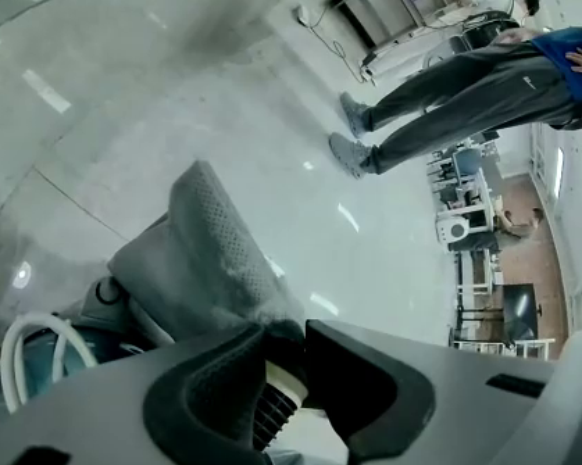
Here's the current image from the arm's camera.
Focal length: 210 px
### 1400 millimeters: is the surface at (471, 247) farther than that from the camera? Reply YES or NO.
YES

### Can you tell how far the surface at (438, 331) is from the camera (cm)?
228.1 centimeters

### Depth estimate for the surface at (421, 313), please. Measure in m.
1.744 meters

